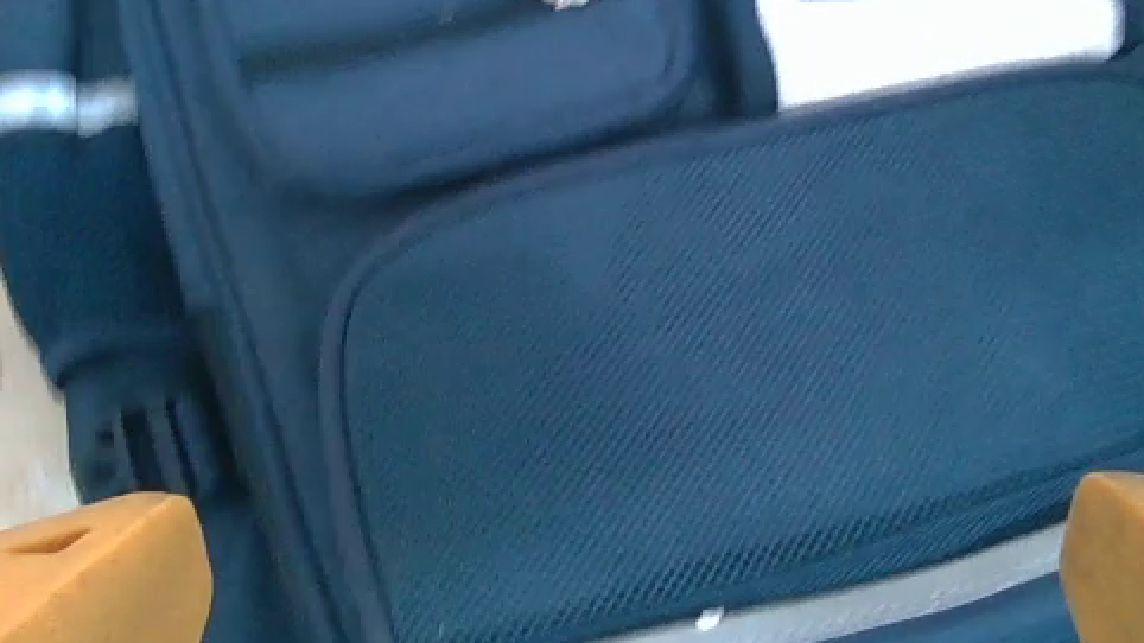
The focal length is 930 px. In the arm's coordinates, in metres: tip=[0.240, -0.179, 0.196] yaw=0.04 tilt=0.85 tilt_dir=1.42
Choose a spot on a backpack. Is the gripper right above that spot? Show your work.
Backpack: pixel (639, 86)
Where the gripper would land: (537, 544)
Error right in the image: about 0.022 m
Error up in the image: about 0.106 m
Image right, in the arm's axes = (cos(yaw), sin(yaw)) = (cos(0.04), sin(0.04)) = (0.999, 0.040)
Image up, in the arm's axes = (-sin(yaw), cos(yaw)) = (-0.040, 0.999)
Move = error right * image right + error up * image up = 0.022 * (0.999, 0.040) + 0.106 * (-0.040, 0.999) = (0.018, 0.107) m
New position = tip + move = (0.240, -0.179) + (0.018, 0.107) = (0.258, -0.072) m
Distance to move = sqrt(0.018^2 + 0.107^2) = 0.109 m
Lined up (within 0.02 m)? 0.109 >= 0.02, so no
